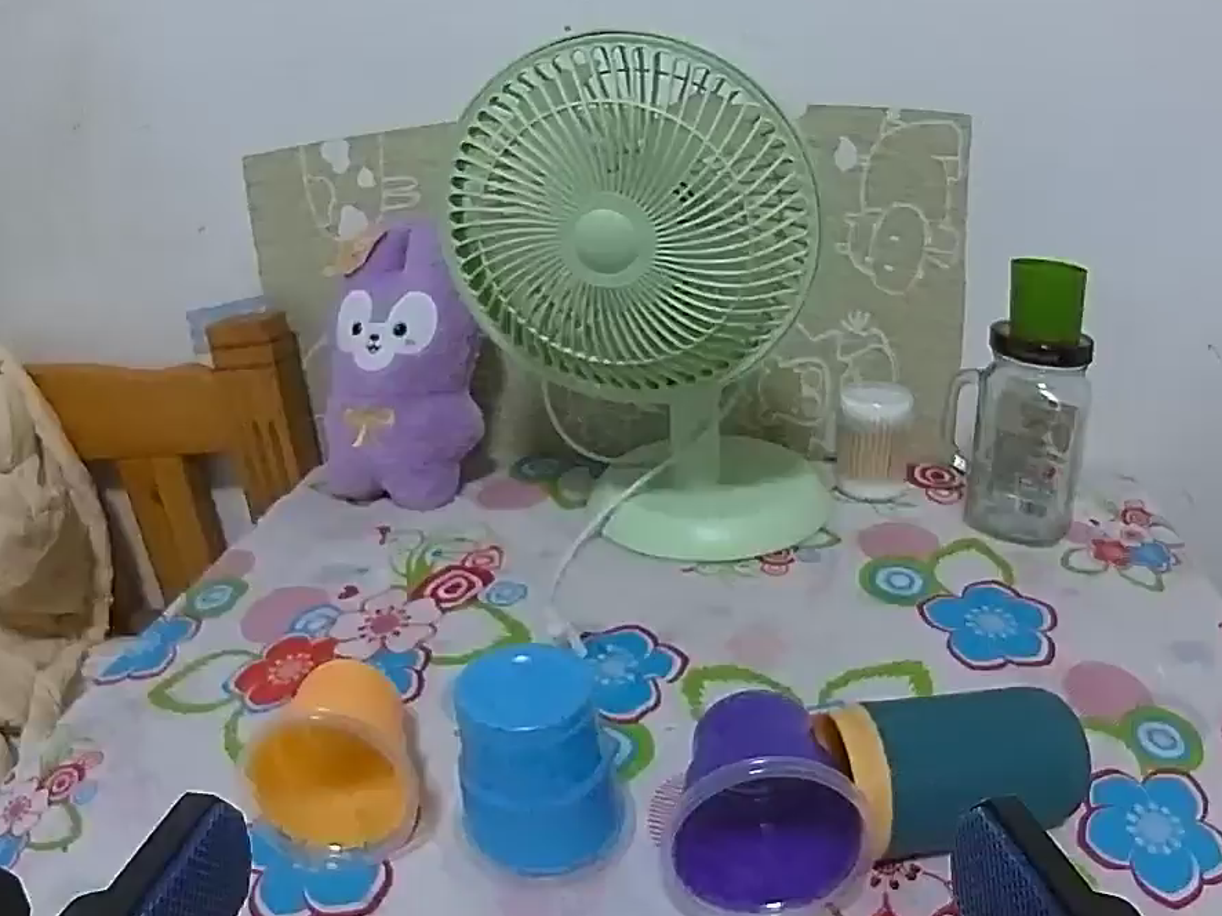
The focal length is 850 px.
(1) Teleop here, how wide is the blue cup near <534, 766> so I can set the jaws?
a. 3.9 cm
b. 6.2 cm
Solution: b
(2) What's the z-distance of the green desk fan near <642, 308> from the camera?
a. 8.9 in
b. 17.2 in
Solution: b
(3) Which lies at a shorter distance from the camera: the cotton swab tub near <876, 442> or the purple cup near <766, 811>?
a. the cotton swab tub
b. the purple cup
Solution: b
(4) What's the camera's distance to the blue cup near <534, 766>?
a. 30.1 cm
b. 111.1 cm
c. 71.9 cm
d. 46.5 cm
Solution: a
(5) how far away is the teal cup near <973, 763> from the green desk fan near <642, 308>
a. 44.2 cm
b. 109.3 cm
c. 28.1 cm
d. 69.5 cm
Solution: c
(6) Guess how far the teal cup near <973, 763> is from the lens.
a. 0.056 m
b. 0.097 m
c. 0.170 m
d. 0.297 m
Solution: d
